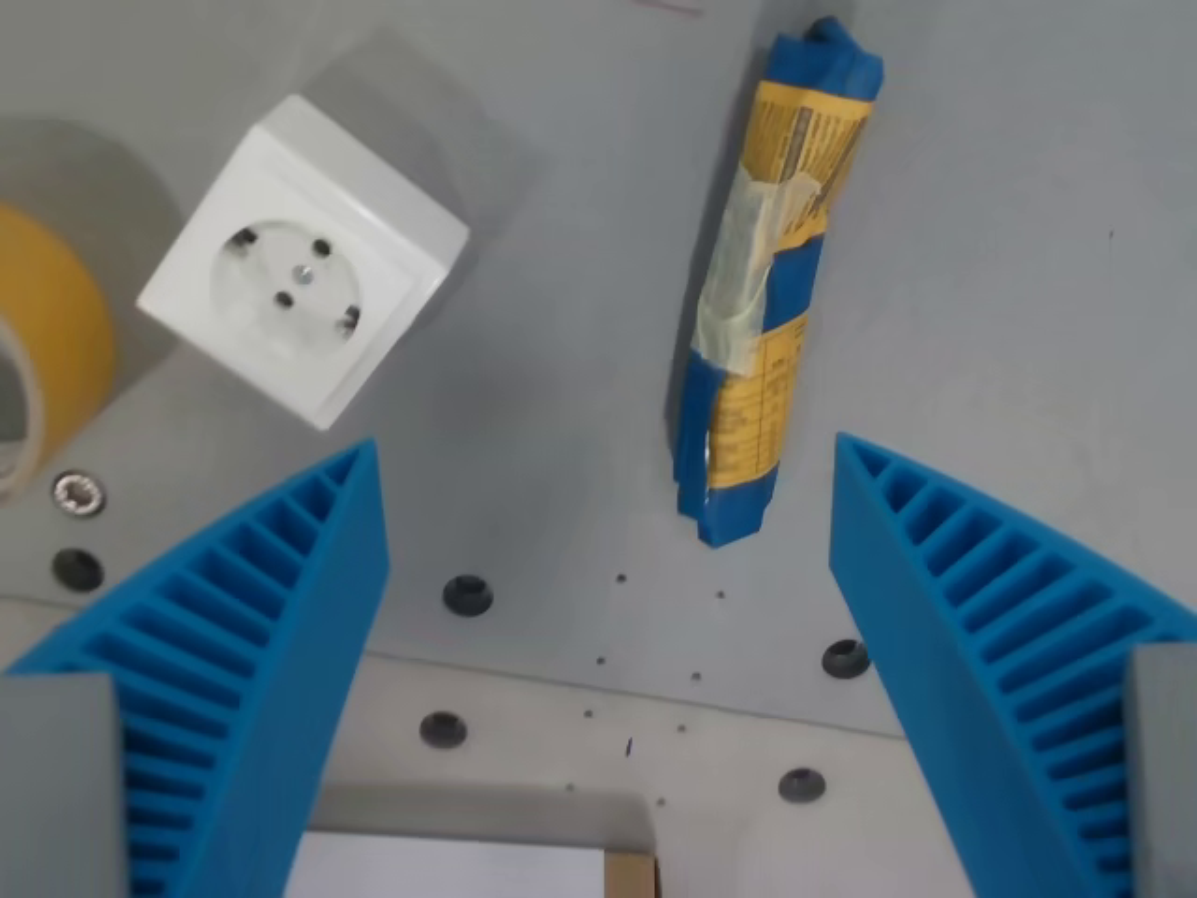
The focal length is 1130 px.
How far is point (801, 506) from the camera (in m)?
0.391
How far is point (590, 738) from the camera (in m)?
0.432
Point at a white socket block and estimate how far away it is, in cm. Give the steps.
Location: (313, 253)
Opposite edges: (226, 365), (380, 160)
Span in the image = sqrt((380 - 226)^2 + (365 - 160)^2) = 256 px
Physical span ≈ 7.4 cm
Depth = focal length * physical span / span in the image = 1130 * 7.4 / 256 = 32.7 cm
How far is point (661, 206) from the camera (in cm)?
34.5
